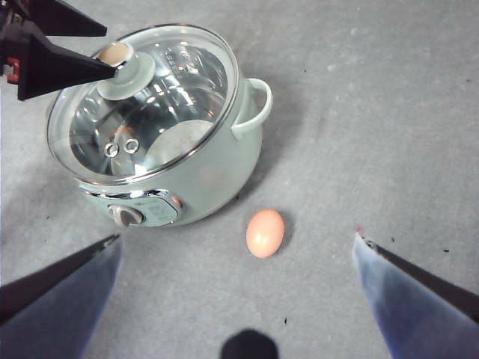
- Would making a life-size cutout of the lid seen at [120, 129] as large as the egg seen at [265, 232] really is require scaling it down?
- Yes.
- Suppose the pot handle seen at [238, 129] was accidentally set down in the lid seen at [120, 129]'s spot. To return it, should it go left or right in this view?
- Right.
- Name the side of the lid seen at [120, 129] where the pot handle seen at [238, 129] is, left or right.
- Right.
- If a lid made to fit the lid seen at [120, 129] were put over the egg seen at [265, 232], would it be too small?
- No.
